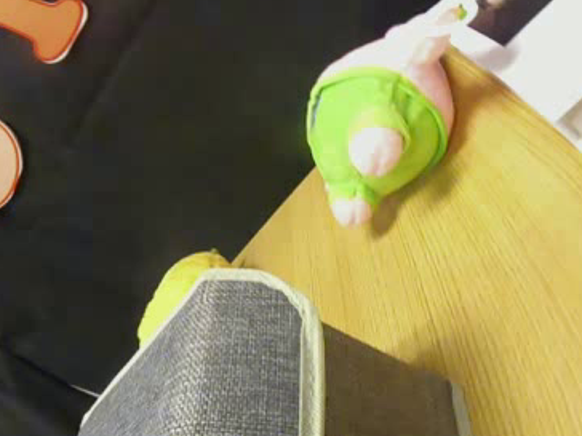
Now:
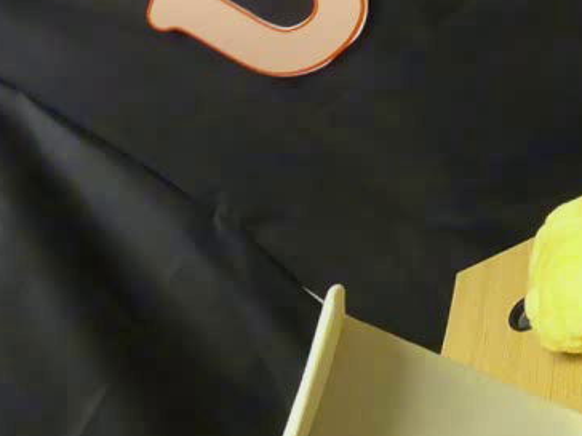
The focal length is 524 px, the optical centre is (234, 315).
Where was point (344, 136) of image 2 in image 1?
[40, 250]
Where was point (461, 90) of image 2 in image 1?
[106, 192]
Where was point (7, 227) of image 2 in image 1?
out of view
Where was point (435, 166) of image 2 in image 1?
[116, 257]
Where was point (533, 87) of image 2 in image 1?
[158, 172]
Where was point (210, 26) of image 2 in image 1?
out of view
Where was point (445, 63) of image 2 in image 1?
[85, 174]
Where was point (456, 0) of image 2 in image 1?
[74, 121]
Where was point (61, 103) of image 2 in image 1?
out of view
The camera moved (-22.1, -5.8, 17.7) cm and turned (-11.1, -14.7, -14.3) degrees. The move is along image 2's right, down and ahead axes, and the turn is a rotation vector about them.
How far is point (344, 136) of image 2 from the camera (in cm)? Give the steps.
In image 1: (40, 250)
Lens distortion: too large to triangulate
Depth ≈ 73.9 cm
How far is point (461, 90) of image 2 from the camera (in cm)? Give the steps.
In image 1: (106, 192)
Lens distortion: too large to triangulate
Depth ≈ 58.3 cm
